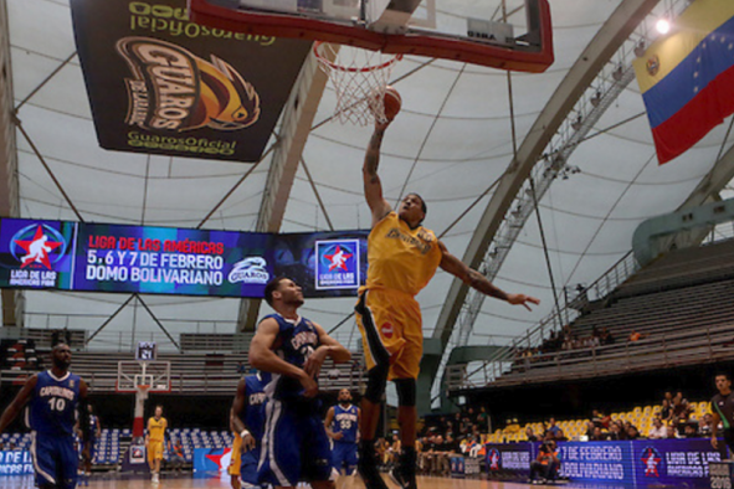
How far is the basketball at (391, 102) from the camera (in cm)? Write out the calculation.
Endpoints: (389, 86), (389, 122)
True size ≈ 23.9 cm
Size in pixels = 122 − 86 = 36 px
Focal length ≈ 730 px
Distance from the camera = focal length × true size / size in pixels = 730 × 23.9 / 36 = 484.6 cm
